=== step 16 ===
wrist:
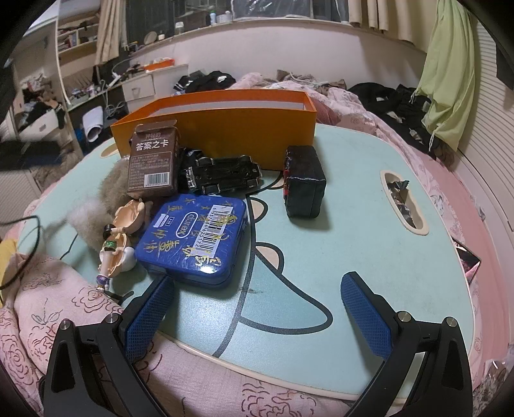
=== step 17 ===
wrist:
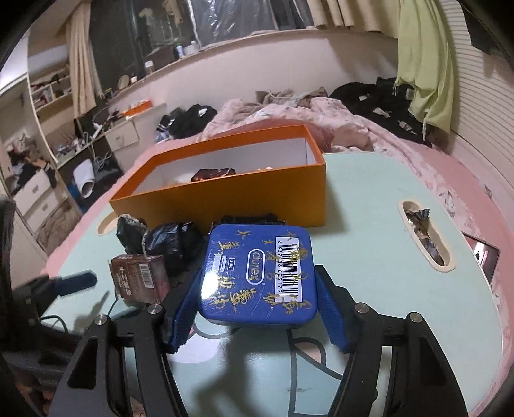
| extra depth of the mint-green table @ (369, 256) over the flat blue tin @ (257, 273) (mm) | 44 |
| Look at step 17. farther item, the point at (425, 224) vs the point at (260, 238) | point at (425, 224) |
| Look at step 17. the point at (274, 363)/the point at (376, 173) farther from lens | point at (376, 173) |
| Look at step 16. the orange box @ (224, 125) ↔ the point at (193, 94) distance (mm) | 167 |
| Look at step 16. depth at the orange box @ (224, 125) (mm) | 177 |
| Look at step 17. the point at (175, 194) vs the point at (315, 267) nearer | point at (315, 267) |
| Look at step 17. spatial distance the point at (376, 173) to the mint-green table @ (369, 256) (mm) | 152 |
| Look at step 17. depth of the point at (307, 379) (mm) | 90 |
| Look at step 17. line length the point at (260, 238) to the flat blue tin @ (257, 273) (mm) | 23 |
